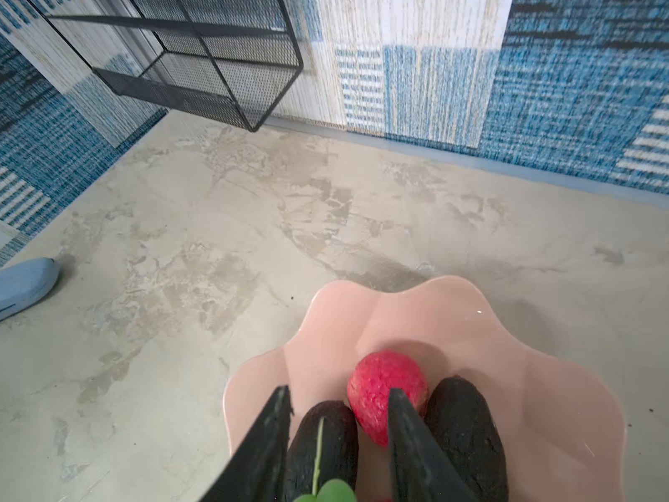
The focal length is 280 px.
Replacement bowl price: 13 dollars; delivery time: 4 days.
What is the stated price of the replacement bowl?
The replacement bowl is priced at 13 dollars.

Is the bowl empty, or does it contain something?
The bowl contains several objects.

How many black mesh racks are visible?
One rack.

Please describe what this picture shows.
A pale pink scalloped bowl holding dark, elongated objects and a round red object sits on a mottled beige surface beneath a gripper, with a black mesh rack and a blue and white patterned wall behind it.

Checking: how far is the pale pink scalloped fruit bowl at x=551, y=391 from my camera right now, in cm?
Its depth is about 17.1 centimetres.

